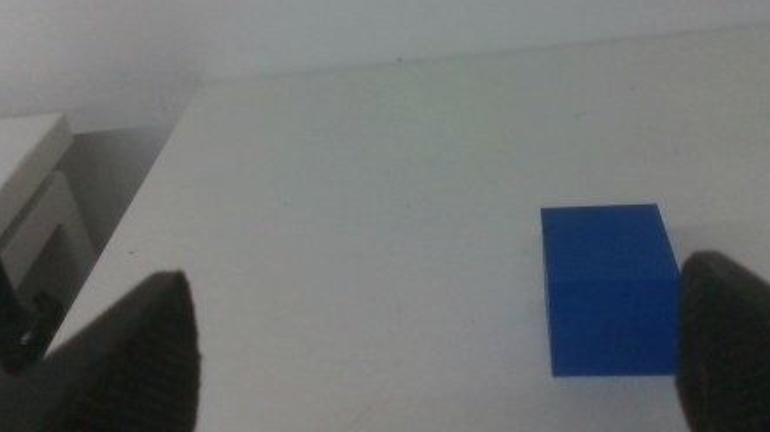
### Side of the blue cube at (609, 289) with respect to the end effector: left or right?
Right, as far as I can tell.

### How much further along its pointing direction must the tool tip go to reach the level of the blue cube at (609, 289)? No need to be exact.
Approx. 6 inches.

